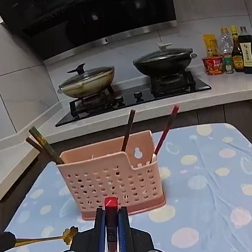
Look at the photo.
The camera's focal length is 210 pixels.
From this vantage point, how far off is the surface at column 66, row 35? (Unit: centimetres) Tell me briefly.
The surface at column 66, row 35 appears at a camera distance of 119.3 centimetres.
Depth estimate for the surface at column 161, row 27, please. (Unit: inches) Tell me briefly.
The camera sees the surface at column 161, row 27 at a depth of 47.3 inches.
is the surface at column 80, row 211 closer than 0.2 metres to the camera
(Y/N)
N
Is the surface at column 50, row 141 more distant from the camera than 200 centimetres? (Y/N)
N
